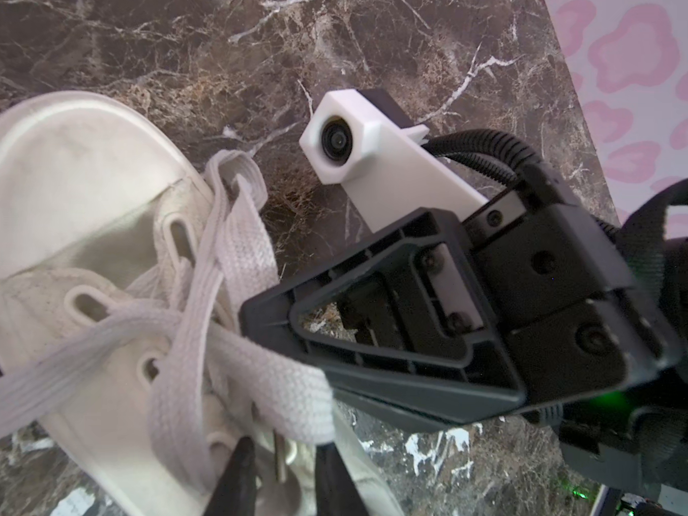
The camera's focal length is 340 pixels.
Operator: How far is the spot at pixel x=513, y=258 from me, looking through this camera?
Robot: Approx. 12.1 centimeters.
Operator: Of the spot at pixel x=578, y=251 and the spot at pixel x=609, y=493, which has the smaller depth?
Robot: The spot at pixel x=578, y=251.
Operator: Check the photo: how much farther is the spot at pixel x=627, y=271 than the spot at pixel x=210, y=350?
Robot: Approx. 2.4 centimeters.
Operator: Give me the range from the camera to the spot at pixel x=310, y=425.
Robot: Approx. 8.4 centimeters.
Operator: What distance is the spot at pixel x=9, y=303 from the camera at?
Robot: Approx. 8.9 centimeters.
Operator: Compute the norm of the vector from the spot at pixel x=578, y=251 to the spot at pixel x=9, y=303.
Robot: Approx. 16.9 centimeters.
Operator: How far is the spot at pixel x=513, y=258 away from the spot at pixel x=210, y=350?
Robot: Approx. 9.8 centimeters.
